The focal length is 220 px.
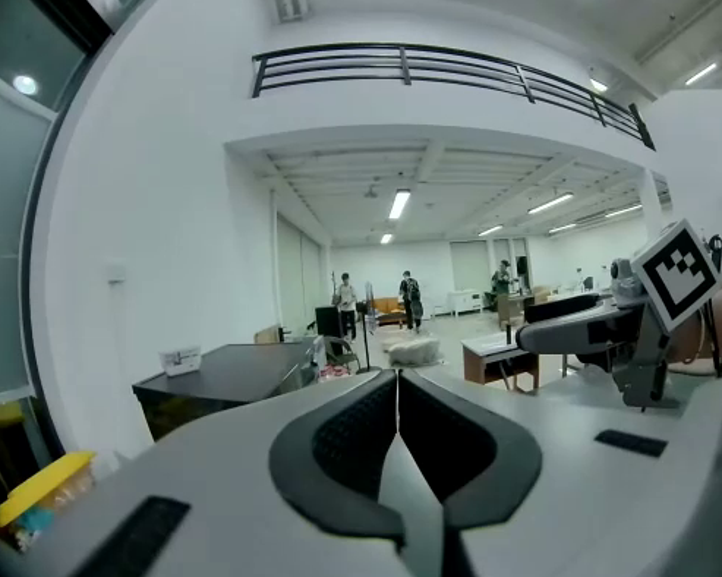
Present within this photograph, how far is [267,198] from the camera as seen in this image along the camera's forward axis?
2.591m

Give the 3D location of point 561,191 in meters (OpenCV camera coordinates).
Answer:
(4.138, -1.949, 3.153)

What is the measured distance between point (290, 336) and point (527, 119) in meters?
3.727

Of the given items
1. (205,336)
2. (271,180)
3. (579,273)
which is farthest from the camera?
(579,273)

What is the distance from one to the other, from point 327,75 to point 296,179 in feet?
4.899

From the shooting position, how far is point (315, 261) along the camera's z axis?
570.4 centimetres

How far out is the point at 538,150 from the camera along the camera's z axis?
5.424ft

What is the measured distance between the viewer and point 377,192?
277.7 cm

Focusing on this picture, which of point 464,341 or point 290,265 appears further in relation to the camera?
point 290,265

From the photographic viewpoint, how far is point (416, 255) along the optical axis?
5.448m

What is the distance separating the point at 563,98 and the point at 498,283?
3915mm

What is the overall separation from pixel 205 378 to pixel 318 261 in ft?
17.345

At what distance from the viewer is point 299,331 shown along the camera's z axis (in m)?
4.185

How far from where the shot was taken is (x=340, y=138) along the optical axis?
169.4 centimetres

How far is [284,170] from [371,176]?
1212mm

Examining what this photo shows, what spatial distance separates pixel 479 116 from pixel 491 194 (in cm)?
257.6

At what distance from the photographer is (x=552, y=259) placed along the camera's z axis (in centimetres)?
449.2

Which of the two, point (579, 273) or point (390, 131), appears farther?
point (579, 273)

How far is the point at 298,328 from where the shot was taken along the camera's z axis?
13.640 ft

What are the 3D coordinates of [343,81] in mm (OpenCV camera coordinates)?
(-234, -1940, 1561)

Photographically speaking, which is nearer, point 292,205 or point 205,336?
point 205,336

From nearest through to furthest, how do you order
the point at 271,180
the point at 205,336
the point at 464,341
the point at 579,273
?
the point at 205,336, the point at 464,341, the point at 271,180, the point at 579,273

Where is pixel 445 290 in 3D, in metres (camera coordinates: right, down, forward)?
(2.175, 0.087, 5.388)
